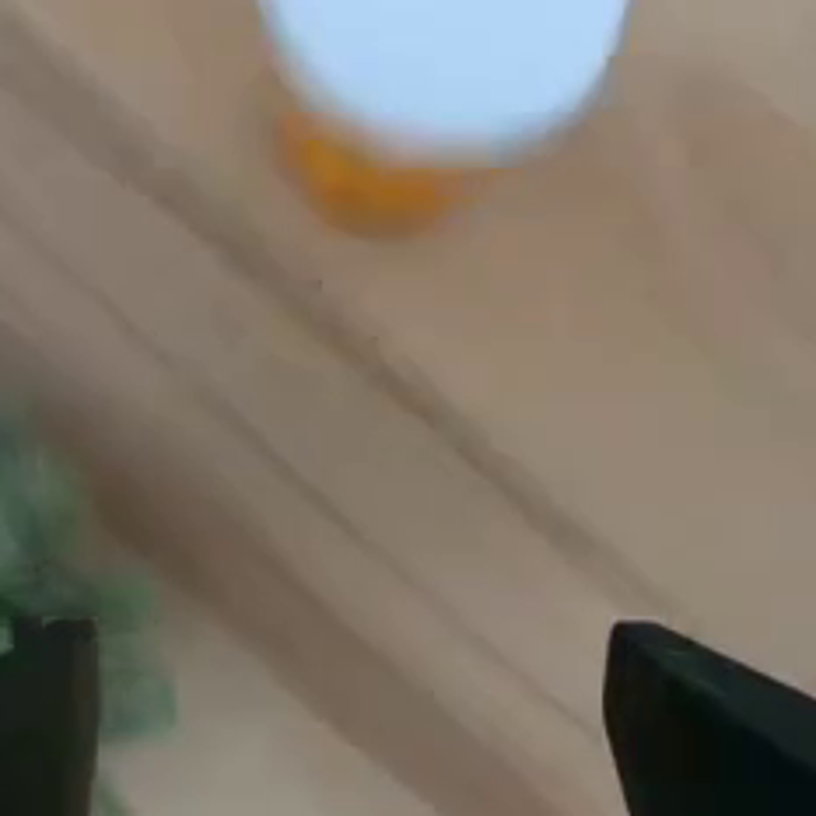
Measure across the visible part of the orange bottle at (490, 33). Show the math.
Real size ≈ 4.4 cm
Endpoints: (267, 33), (621, 33)
Size in the image = 621 − 267 = 354 px
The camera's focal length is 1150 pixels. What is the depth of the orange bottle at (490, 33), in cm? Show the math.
Depth = focal length × real size ÷ size in the image = 1150 × 4.4 ÷ 354 = 14.3 cm
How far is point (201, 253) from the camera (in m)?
0.35
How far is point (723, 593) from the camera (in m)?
0.21
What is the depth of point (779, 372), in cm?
20.8
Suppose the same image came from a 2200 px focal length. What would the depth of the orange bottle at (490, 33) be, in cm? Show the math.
Depth = focal length × real size ÷ size in the image = 2200 × 4.4 ÷ 354 = 27.3 cm
